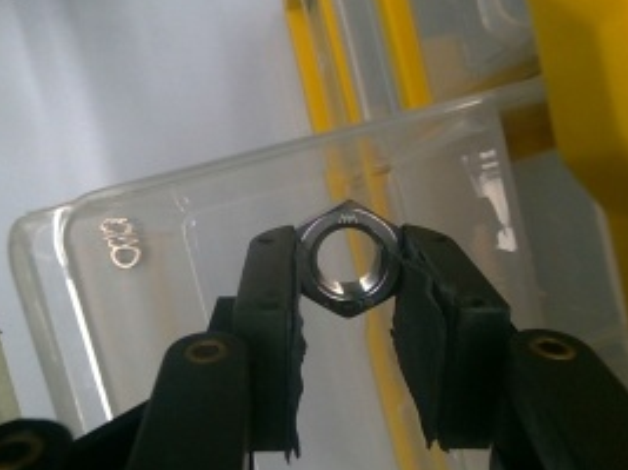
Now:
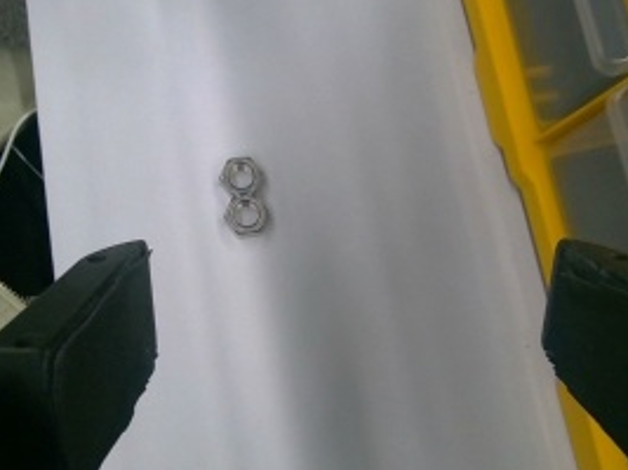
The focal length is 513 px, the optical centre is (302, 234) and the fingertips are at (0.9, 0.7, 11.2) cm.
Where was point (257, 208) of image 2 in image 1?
[132, 248]
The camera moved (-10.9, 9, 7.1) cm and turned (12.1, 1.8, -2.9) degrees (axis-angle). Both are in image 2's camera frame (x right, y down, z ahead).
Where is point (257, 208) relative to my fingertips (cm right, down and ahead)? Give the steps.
Same point in image 1: (132, 248)
Lens distortion: small
Corrected for the turn = (132, 248) rotated by (-12.1, -1.8, 2.9) degrees = (106, 350)
Disparity in x = 106 - 257 = -151 px
Pixels from centre = 106 - 302 = -196 px
Depth = (focal length · move right - pixels from centre · move ahead) / disparity = (513 · (-10.9) - (-196) · 7.1) / (-151) = (-5591.7 - (-1391.6)) / (-151) = -4200.1 / (-151) = 27.8 cm
Right of the camera = (x - centre x) · depth / focal length = (257 - 302) · 27.8 / 513 = -2.4 cm
Down from the camera = (y - centre y) · depth / focal length = (208 - 234) · 27.8 / 513 = -1.4 cm
From the fingertips = (right, down, depth) - fingertips = (-2.4, -1.4, 27.8) - (0.9, 0.7, 11.2) = (-3.3, -2.1, 16.6) cm
Between the fingers? no
